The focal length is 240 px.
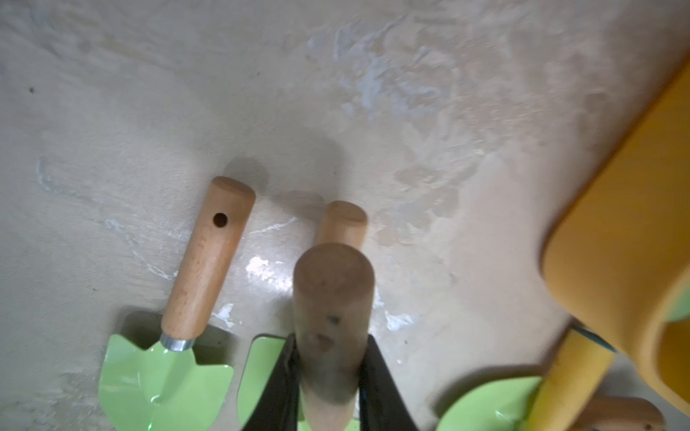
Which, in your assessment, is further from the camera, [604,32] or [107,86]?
[604,32]

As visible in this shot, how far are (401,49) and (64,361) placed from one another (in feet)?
0.828

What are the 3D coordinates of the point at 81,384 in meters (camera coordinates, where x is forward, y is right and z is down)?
(0.146, -0.156, 0.099)

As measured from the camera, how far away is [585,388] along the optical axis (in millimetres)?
175

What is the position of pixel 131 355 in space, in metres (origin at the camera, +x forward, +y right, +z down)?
(0.132, -0.114, 0.075)

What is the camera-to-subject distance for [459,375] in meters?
0.191

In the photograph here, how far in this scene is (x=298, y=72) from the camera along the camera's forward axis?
121mm

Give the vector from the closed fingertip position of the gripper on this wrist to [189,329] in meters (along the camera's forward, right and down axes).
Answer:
(0.026, -0.074, 0.005)

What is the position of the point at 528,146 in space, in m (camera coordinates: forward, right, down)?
(0.151, 0.119, -0.038)

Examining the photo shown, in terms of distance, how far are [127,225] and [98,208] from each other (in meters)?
0.015

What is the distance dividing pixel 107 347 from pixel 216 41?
162 mm

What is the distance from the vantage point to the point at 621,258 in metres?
0.130

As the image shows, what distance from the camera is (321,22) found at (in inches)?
4.62

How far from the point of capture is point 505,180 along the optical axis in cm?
15.4

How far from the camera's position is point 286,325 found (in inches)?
6.19

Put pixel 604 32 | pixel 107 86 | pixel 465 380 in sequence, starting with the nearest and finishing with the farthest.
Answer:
pixel 107 86
pixel 604 32
pixel 465 380

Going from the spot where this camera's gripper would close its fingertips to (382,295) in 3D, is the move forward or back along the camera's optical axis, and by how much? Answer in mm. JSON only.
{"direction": "forward", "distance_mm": 67}

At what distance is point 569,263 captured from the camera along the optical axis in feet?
0.503

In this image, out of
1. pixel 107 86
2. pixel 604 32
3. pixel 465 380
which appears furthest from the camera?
pixel 465 380

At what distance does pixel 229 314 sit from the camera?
149mm

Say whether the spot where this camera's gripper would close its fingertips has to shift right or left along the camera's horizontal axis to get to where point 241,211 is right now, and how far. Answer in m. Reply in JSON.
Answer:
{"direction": "left", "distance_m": 0.046}

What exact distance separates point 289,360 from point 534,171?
17.6cm

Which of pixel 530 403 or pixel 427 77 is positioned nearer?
pixel 427 77

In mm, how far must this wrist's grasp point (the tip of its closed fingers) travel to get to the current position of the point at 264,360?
91

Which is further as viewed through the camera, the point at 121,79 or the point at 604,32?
the point at 604,32

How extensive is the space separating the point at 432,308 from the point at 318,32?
6.82 inches

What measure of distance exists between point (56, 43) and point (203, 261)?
0.108m
